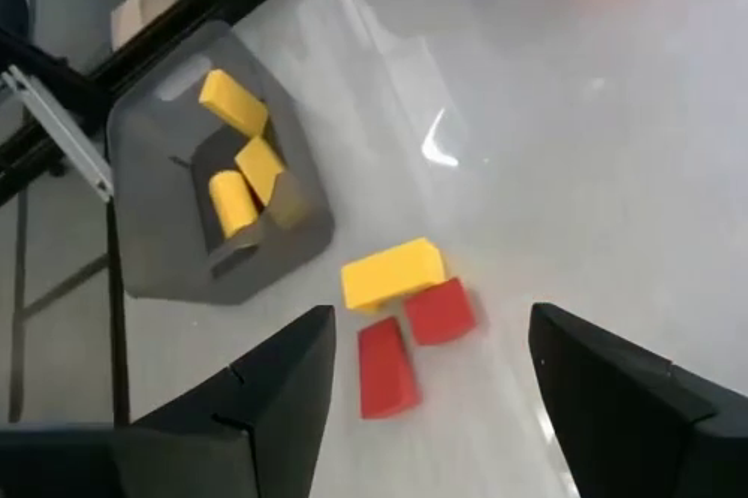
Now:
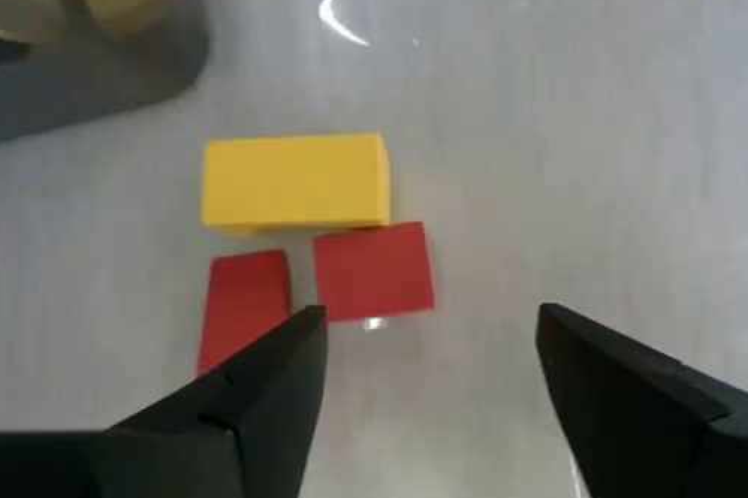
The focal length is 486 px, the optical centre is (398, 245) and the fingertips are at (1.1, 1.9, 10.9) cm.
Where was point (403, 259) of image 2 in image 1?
[451, 301]
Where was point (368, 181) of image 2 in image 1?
[420, 261]
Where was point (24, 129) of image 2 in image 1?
[252, 290]
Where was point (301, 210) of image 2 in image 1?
[392, 285]
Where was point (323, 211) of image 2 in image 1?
[403, 284]
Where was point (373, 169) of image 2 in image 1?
[422, 254]
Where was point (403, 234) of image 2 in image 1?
[448, 287]
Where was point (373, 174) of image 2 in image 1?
[422, 256]
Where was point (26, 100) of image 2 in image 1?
[253, 274]
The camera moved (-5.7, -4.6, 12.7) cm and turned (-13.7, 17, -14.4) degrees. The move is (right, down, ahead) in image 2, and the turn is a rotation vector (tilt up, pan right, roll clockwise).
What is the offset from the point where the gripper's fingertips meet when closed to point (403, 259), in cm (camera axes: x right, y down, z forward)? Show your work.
In image 1: (451, 301)
Lens distortion: small
Corrected for the turn = (451, 301) rotated by (13.7, -17, 14.4) degrees = (305, 178)
Parallax in x = 305 - 403 = -98 px
Pixels from centre = 305 - 398 = -93 px
Depth = (focal length * move right - pixels from centre * move ahead) / parallax = (486 * (-5.7) - (-93) * 12.7) / (-98) = (-2770.2 - (-1181.1)) / (-98) = -1589.1 / (-98) = 16.2 cm
Right of the camera = (x - centre x) * depth / focal length = (403 - 398) * 16.2 / 486 = 0.2 cm
Down from the camera = (y - centre y) * depth / focal length = (259 - 245) * 16.2 / 486 = 0.5 cm
Offset = (right, down, depth) - fingertips = (0.2, 0.5, 16.2) - (1.1, 1.9, 10.9) = (-0.9, -1.4, 5.3) cm
Would closing now pinch that exact spot? no
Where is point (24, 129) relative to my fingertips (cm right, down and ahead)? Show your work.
In image 1: (252, 290)
Lens distortion: too large to triangulate
Depth by eye ~ 20.6 cm
Right of the camera ~ -16.1 cm
Down from the camera ~ -5.0 cm
Offset = (right, down, depth) - fingertips = (-16.1, -5.0, 20.6) - (1.1, 1.9, 10.9) = (-17.2, -6.9, 9.7) cm
Would closing now pinch that exact spot? no
